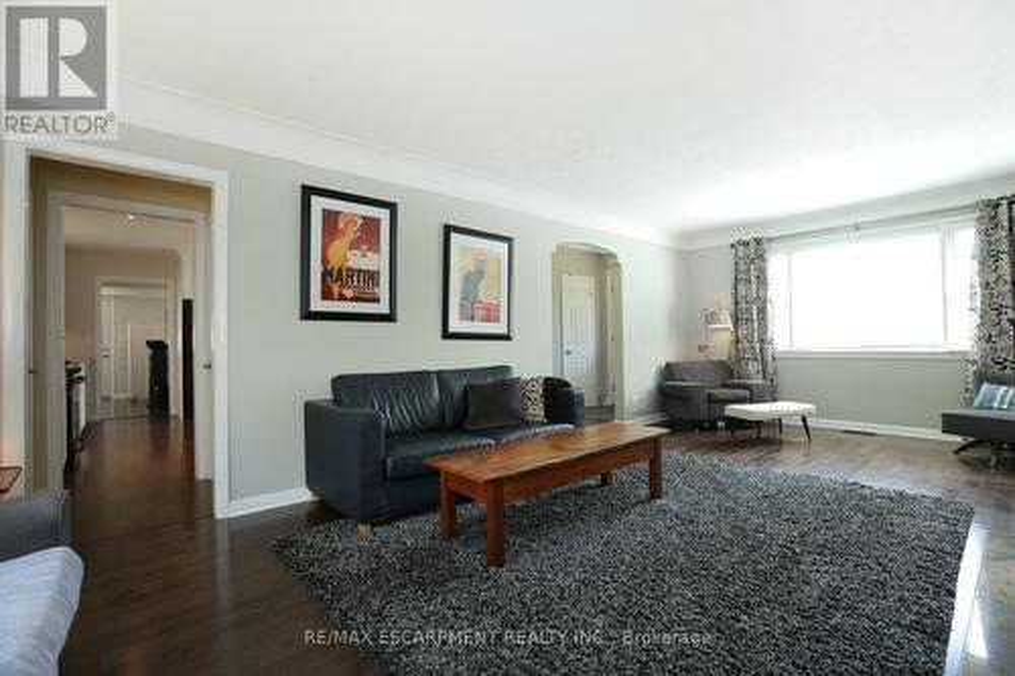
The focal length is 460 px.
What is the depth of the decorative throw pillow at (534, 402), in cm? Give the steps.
Opposite edges: (532, 376), (533, 422)
True span ≈ 36.9 cm
Apparent span = √((533 - 532)² + (422 - 376)²) = 46 px
Depth = focal length × true span / apparent span = 460 × 36.9 / 46 = 369.0 cm
